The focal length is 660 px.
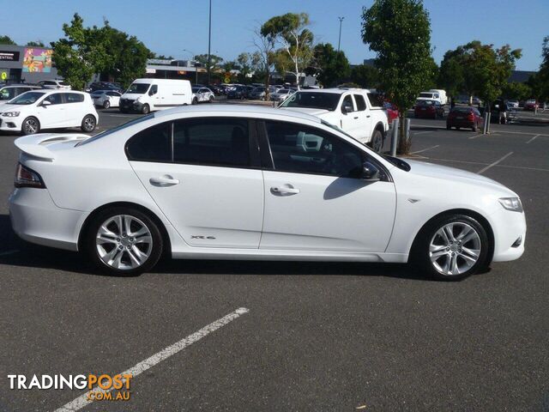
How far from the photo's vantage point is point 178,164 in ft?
19.5

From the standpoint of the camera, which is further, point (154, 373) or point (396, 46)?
point (396, 46)

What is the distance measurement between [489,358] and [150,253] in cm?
300

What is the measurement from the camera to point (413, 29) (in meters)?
17.5

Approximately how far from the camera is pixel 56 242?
19.5ft

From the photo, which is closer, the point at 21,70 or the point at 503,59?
the point at 503,59

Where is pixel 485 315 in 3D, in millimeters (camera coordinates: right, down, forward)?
(1727, 893, 5383)

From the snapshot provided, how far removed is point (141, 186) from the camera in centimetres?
586

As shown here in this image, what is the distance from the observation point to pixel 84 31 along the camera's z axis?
4438 cm

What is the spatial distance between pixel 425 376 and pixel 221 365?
1303 millimetres

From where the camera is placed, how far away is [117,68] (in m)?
71.7

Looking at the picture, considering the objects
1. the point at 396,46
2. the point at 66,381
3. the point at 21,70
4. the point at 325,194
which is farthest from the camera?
the point at 21,70

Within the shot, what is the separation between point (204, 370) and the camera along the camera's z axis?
4.17m

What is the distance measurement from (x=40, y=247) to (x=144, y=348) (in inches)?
115

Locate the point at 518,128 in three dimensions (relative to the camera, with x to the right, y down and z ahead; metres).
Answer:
(15.10, -4.80, 40.78)

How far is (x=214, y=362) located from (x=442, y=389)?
1.44 metres

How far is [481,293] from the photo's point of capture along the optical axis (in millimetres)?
5988

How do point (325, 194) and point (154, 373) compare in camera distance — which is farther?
point (325, 194)

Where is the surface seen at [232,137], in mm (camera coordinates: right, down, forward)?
(-382, -626, 6055)

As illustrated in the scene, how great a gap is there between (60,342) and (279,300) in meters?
1.82

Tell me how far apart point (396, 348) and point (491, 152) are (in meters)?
18.9

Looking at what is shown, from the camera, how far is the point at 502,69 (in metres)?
39.5

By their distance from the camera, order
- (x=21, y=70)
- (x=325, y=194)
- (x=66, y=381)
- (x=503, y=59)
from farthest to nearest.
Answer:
(x=21, y=70) > (x=503, y=59) > (x=325, y=194) > (x=66, y=381)
